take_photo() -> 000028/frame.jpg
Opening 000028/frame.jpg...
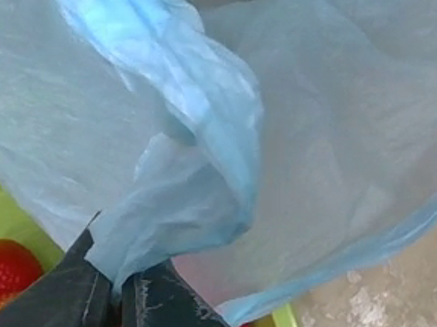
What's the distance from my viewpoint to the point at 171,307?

9.1 centimeters

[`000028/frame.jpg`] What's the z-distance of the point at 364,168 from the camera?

23.7 centimeters

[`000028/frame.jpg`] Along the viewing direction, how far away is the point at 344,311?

33.2 centimeters

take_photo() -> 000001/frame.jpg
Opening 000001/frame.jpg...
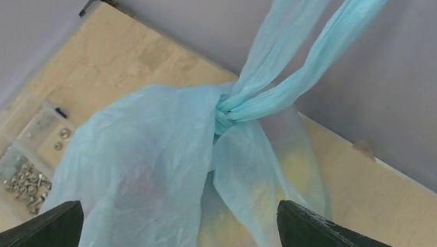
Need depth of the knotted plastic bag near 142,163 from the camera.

20.6 centimeters

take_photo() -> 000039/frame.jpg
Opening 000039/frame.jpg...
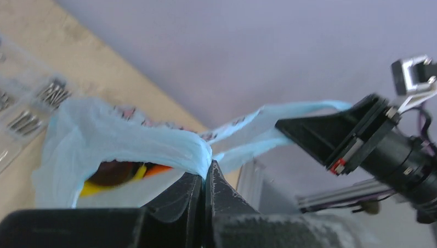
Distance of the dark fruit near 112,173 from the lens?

41.6 centimeters

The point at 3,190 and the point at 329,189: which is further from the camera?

The point at 329,189

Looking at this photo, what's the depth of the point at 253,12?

47.3 centimeters

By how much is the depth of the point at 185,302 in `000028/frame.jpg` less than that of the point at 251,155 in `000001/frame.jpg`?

15.2 centimeters

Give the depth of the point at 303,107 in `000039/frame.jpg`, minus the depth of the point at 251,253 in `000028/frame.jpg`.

8.4 centimeters

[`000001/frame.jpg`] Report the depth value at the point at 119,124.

22.7 centimeters

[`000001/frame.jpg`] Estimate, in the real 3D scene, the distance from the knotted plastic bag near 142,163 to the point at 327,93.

23.5 centimeters

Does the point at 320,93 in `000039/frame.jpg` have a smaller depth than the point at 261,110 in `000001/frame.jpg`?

No

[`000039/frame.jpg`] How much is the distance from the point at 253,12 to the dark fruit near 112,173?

40.9 centimeters

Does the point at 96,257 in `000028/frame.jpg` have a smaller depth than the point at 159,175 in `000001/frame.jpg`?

Yes

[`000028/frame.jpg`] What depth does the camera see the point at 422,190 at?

23.1 centimeters

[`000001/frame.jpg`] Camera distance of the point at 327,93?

36.8 centimeters

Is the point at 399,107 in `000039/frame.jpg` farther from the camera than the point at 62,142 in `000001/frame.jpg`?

No

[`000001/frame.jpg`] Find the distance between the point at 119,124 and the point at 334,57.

13.9 centimeters

